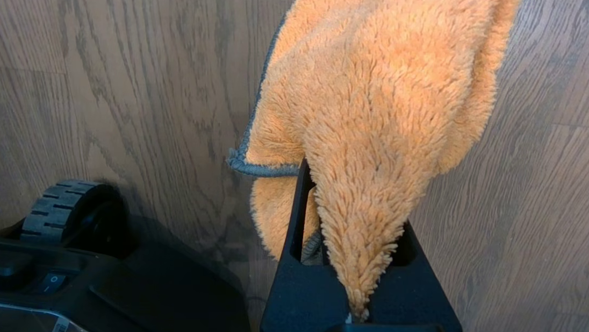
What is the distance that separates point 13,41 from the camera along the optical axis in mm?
460

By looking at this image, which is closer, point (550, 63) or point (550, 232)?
point (550, 63)

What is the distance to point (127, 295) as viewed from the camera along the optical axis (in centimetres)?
37.5

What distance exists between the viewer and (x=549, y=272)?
0.501 m

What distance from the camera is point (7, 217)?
0.589 metres

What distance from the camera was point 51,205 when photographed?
44.3 centimetres

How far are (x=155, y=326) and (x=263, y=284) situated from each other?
9.18 inches

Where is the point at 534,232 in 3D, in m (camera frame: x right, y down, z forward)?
(0.352, 0.097, 0.474)

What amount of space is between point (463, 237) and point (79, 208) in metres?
0.534

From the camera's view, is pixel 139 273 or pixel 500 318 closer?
pixel 139 273

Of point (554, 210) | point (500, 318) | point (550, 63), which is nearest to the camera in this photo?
point (550, 63)

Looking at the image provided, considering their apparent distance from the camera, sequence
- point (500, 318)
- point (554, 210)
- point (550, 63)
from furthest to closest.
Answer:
point (500, 318) > point (554, 210) > point (550, 63)

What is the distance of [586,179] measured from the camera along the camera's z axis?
433 millimetres

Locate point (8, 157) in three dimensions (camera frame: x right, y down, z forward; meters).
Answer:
(-0.437, -0.013, 0.538)

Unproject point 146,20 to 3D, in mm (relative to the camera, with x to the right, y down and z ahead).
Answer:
(-184, -181, 432)

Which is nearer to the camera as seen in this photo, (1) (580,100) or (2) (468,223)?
(1) (580,100)

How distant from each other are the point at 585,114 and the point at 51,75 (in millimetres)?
696

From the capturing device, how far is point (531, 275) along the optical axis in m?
0.506

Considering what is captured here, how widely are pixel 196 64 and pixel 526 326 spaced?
2.202ft

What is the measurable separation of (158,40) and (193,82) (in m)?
0.065

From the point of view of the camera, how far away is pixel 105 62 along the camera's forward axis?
460 millimetres

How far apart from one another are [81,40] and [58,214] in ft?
0.736

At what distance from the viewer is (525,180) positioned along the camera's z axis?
441mm
